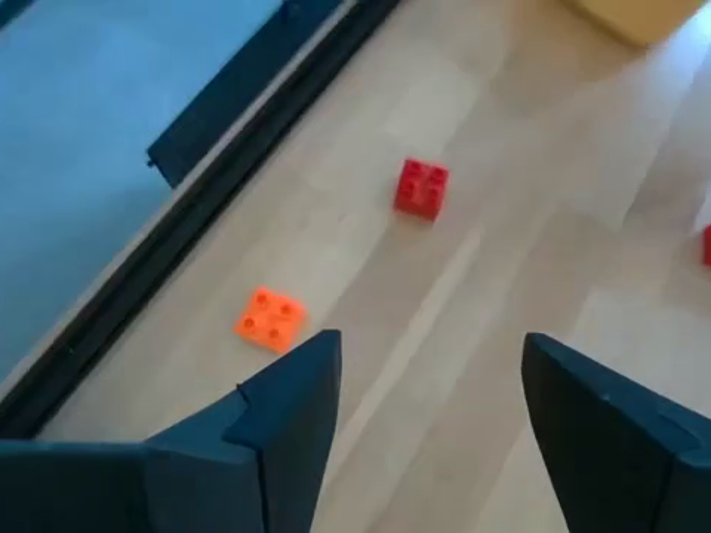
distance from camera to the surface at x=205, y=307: 0.319 metres.
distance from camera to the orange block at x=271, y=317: 0.299 metres.
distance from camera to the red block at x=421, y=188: 0.330 metres.
